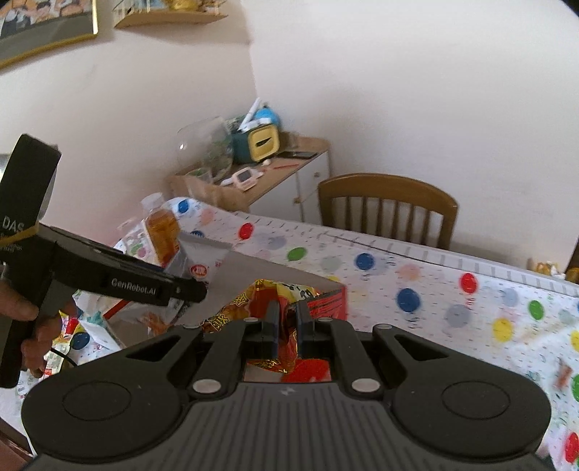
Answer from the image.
**Question:** Is it the case that point (108, 421) lies farther from the camera than point (343, 340)? Reply YES or NO.
**Answer:** NO

**Question:** Which is the more faraway one, point (332, 50) or point (148, 238)?
**Answer:** Point (332, 50) is farther.

**Question:** depth of point (406, 235)
Answer in m.
**Answer:** Somewhere near 0.82 m.

**Question:** How far does the camera sit from point (420, 48)? Answer in m.
**Answer:** Maybe 0.72 m.

